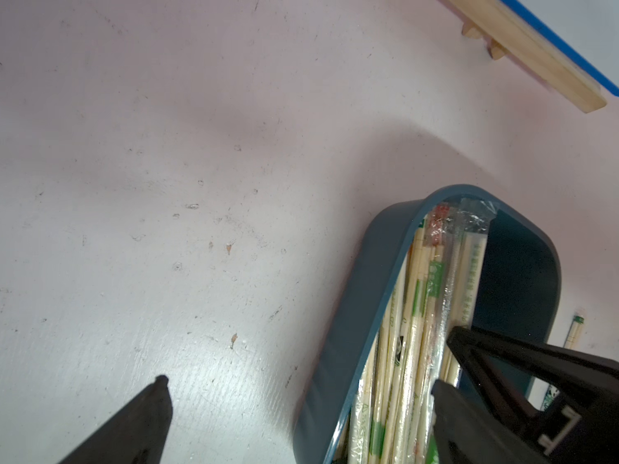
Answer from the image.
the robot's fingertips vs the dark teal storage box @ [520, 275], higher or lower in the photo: lower
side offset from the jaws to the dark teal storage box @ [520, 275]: 19.5 cm right
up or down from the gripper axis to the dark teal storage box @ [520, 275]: down
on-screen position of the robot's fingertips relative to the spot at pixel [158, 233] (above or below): below
